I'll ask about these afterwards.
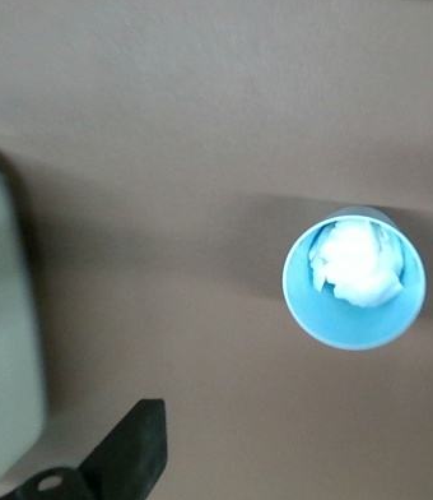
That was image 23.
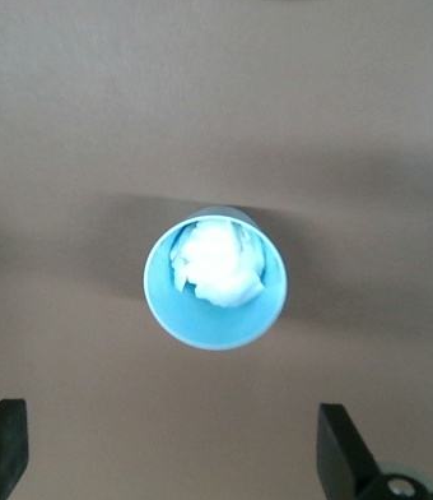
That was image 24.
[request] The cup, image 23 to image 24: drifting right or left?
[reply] Left
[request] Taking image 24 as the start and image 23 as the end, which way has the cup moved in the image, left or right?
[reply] Right
